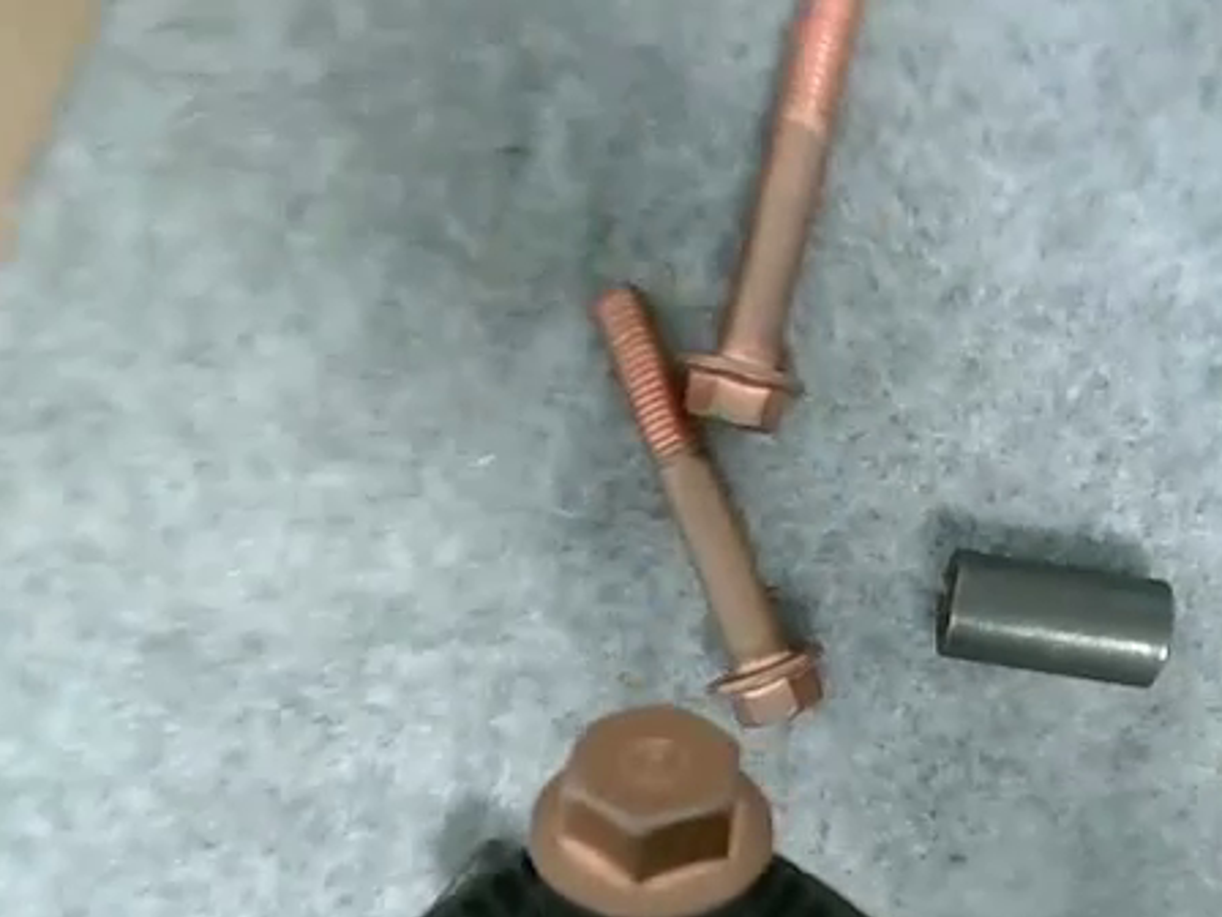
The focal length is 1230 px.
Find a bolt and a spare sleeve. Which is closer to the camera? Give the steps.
Bolt: pixel (647, 825), depth: about 11.0 cm
Spare sleeve: pixel (1059, 618), depth: about 17.8 cm
Comparison: 11.0 < 17.8
Answer: bolt
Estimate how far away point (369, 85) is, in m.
0.169
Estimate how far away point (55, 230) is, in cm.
17.6
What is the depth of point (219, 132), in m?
0.171
